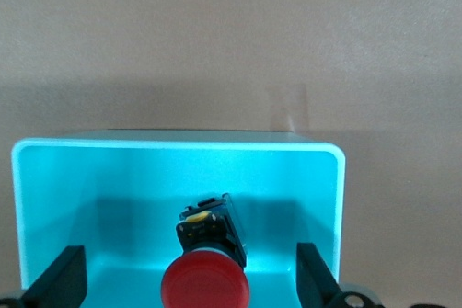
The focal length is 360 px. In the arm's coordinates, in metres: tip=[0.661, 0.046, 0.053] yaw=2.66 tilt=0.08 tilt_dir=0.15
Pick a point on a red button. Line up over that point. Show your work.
Red button: pixel (204, 294)
Where the gripper would land: (193, 252)
Error right in the image ≈ 0.006 m
Error up in the image ≈ -0.010 m
Image right, in the arm's axes = (cos(yaw), sin(yaw)) = (cos(2.66), sin(2.66)) = (-0.886, 0.463)
Image up, in the arm's axes = (-sin(yaw), cos(yaw)) = (-0.463, -0.886)
Move = error right * image right + error up * image up = 0.006 * (-0.886, 0.463) + (-0.010) * (-0.463, -0.886) = (-0.001, 0.012) m
New position = tip + move = (0.661, 0.046) + (-0.001, 0.012) = (0.660, 0.058) m
Length of the move = sqrt((-0.001)^2 + 0.012^2) = 0.012 m
Lined up before moving (within 0.02 m)? 0.012 < 0.02, so yes
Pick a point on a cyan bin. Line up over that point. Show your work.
Cyan bin: pixel (38, 196)
Where the gripper would land: (193, 252)
Error right in the image ≈ -0.073 m
Error up in the image ≈ 0.026 m
Image right, in the arm's axes = (cos(yaw), sin(yaw)) = (cos(2.66), sin(2.66)) = (-0.886, 0.463)
Image up, in the arm's axes = (-sin(yaw), cos(yaw)) = (-0.463, -0.886)
Move = error right * image right + error up * image up = -0.073 * (-0.886, 0.463) + 0.026 * (-0.463, -0.886) = (0.053, -0.057) m
New position = tip + move = (0.661, 0.046) + (0.053, -0.057) = (0.714, -0.011) m
Length of the move = sqrt(0.053^2 + (-0.057)^2) = 0.078 m
Lined up before moving (within 0.02 m)? 0.078 >= 0.02, so no
